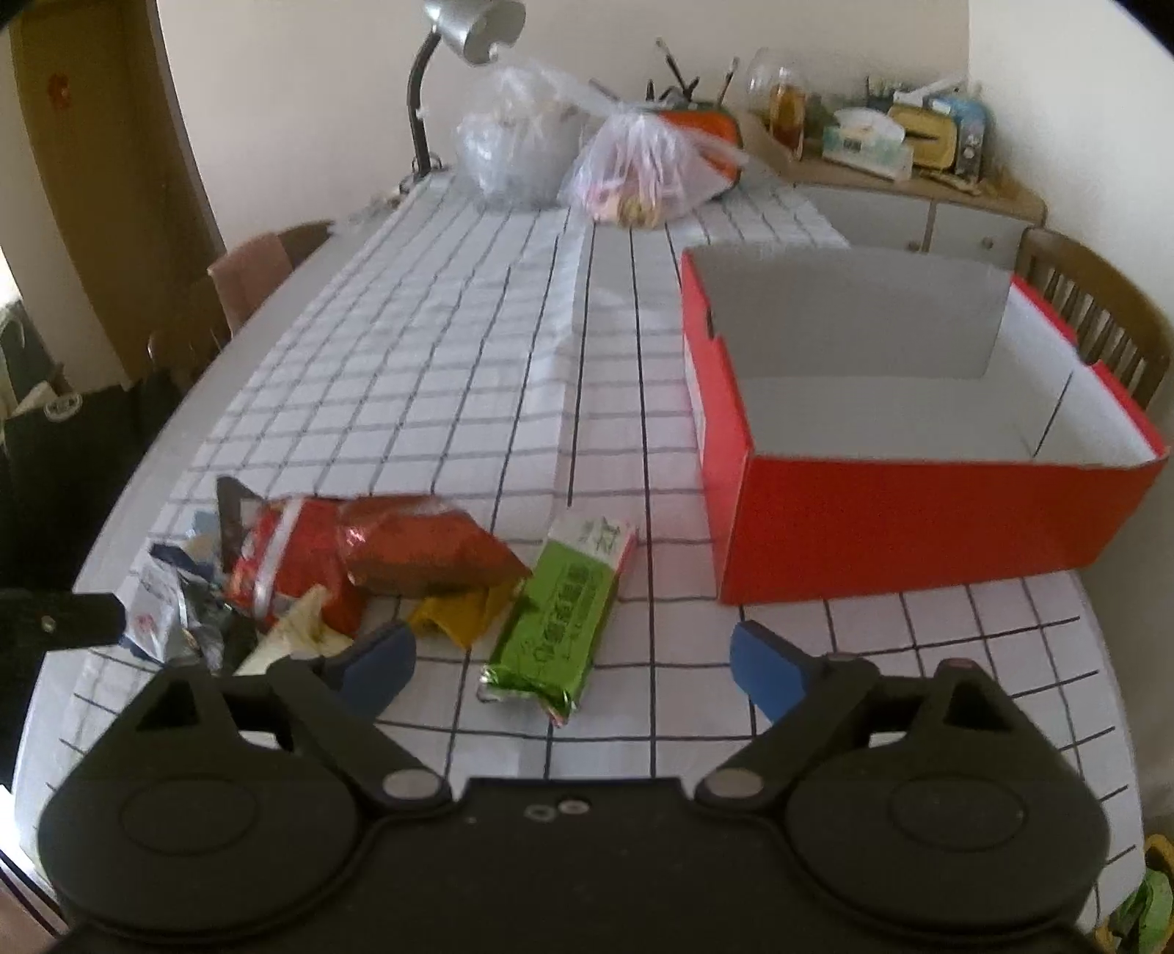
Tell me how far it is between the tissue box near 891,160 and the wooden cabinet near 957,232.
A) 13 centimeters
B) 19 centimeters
B
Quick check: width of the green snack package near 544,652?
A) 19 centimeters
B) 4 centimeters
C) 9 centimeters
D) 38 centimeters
B
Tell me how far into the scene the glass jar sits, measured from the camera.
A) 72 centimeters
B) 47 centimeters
A
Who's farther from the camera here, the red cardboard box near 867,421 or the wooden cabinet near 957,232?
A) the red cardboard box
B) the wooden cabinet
B
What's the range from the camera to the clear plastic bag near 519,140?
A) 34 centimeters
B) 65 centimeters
B
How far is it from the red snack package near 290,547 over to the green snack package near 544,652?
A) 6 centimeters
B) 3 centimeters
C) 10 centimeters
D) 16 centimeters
D
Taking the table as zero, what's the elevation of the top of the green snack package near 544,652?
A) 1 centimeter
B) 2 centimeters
B
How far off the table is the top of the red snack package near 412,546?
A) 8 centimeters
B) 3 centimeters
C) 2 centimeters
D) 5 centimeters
A
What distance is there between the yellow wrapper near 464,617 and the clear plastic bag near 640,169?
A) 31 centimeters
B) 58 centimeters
B
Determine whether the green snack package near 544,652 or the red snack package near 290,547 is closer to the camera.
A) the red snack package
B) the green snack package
B
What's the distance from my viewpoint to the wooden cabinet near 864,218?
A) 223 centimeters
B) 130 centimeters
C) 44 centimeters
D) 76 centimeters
D
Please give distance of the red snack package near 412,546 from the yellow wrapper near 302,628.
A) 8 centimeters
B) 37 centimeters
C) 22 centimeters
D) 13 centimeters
A
